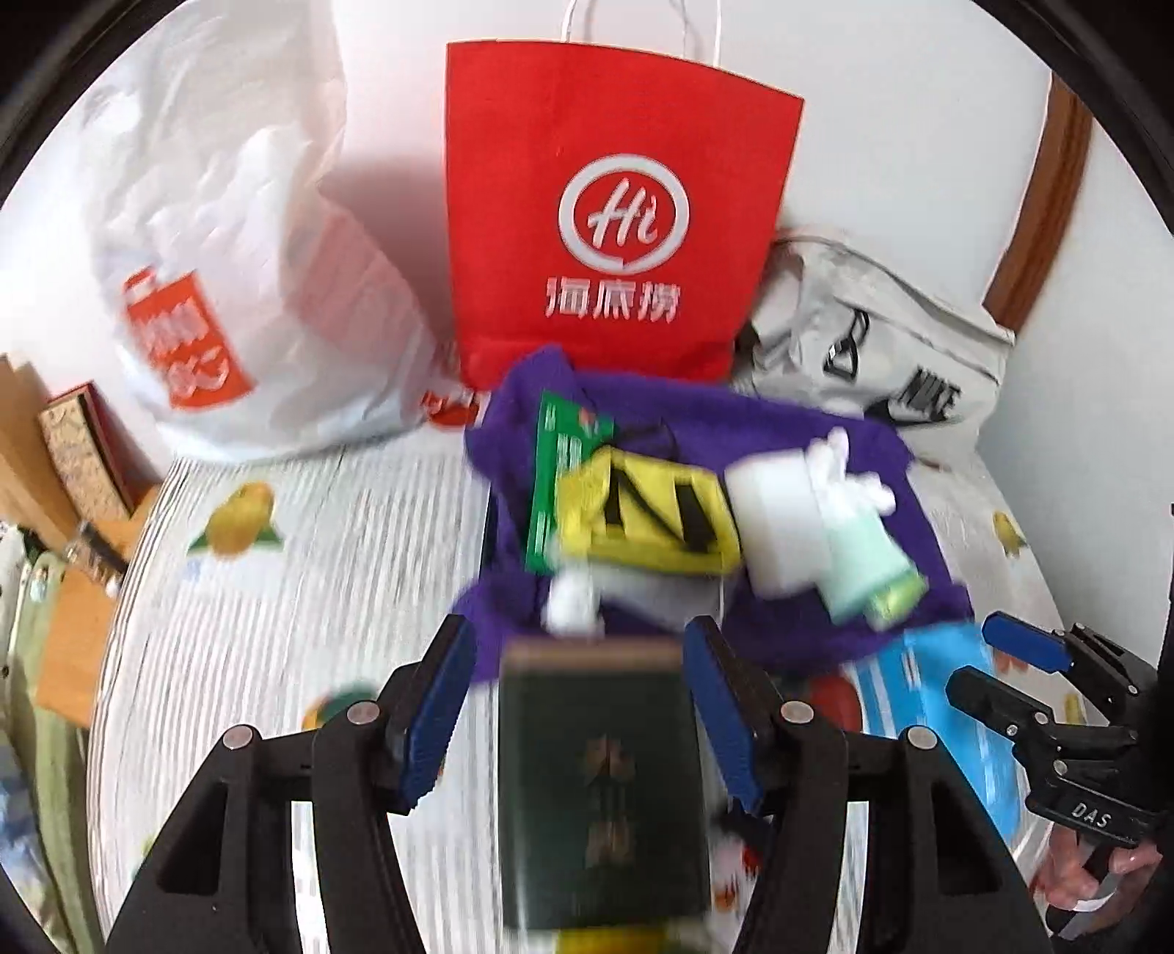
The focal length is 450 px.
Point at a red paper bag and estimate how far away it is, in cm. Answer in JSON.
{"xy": [617, 183], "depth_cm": 22.6}
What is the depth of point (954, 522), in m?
0.34
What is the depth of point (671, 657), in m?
0.18
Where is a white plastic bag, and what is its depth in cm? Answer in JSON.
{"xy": [271, 332], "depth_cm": 18.5}
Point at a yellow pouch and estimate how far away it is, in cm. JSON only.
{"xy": [625, 508], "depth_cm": 25.3}
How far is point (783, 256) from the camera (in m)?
0.31
